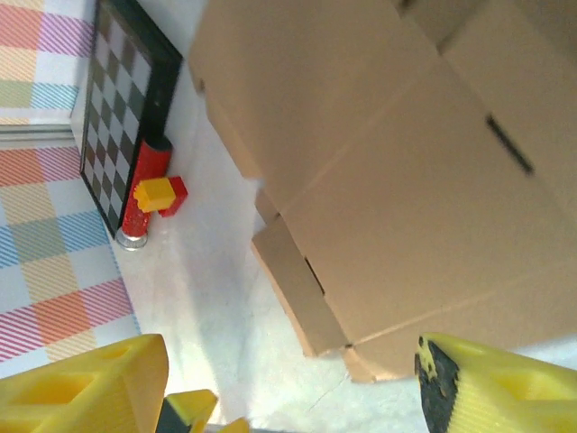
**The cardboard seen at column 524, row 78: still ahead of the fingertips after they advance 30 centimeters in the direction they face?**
No

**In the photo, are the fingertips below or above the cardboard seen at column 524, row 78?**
Below

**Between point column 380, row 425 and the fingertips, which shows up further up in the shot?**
The fingertips

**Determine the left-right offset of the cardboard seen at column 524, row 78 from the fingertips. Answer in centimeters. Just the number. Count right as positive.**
+12.7

